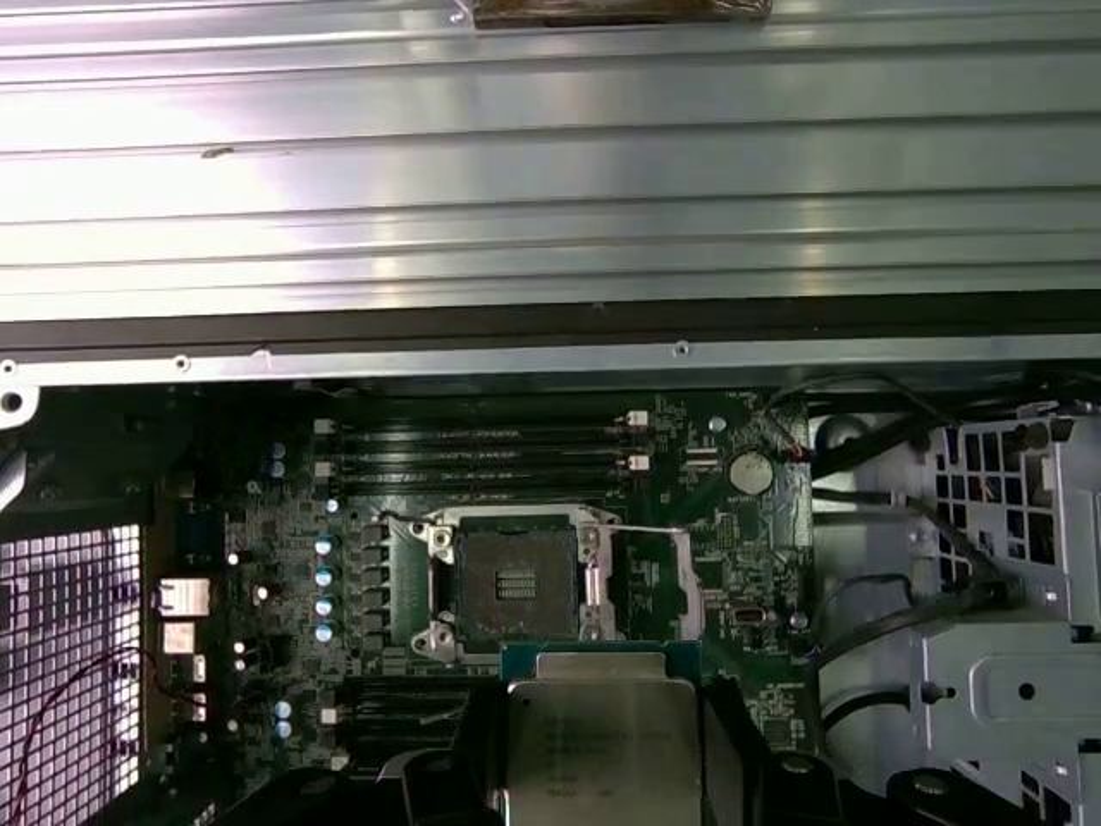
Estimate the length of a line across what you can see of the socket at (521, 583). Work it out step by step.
Real size ≈ 8.5 cm
Edge pixels: (425, 583), (604, 583)
Size in pixels = 604 - 425 = 179 px
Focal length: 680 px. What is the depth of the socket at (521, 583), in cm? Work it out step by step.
Distance = focal length · real size / size in pixels = 680 · 8.5 / 179 = 32.3 cm
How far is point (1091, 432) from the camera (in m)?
0.245
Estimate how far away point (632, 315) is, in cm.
18.4
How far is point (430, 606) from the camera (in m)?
0.323
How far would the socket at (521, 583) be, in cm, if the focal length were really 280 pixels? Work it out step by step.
Distance = focal length · real size / size in pixels = 280 · 8.5 / 179 = 13.3 cm
